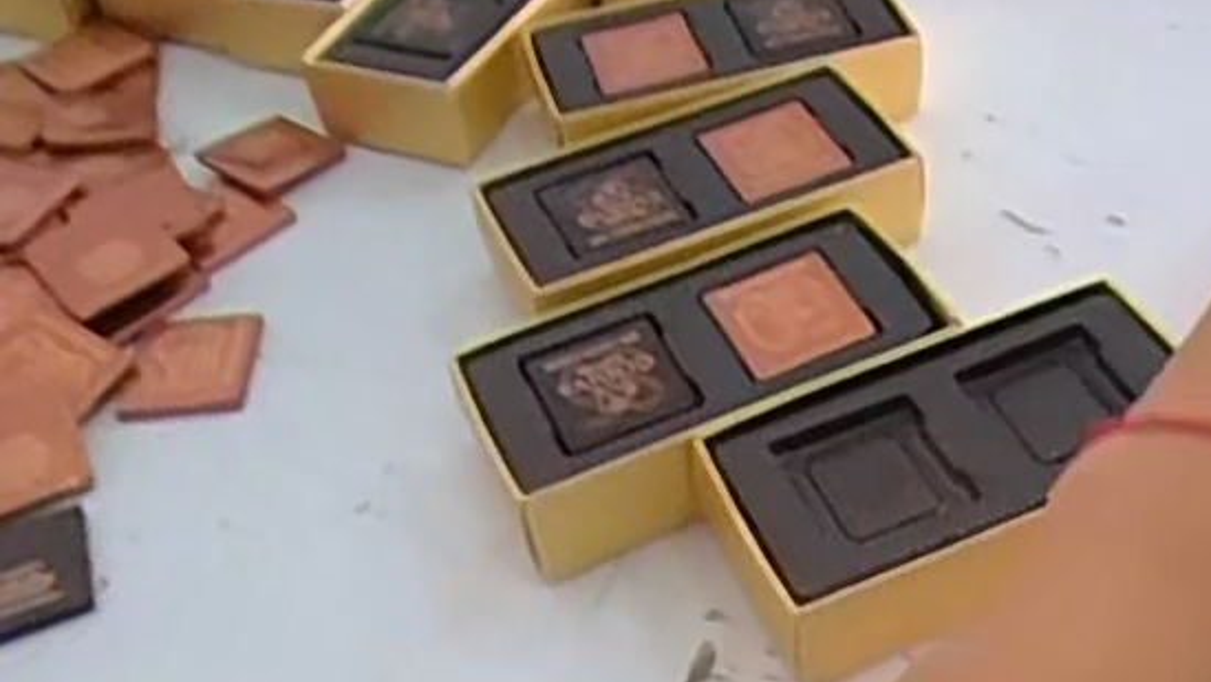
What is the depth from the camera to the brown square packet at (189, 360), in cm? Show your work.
Edge pixels: (117, 416), (262, 318)
Physical size across the line of sight ≈ 4.8 cm
Apparent size = √((262 − 117)² + (416 − 318)²) = 175 px
Focal length ≈ 1520 px
Distance from the camera = focal length × physical size / apparent size = 1520 × 4.8 / 175 = 41.7 cm
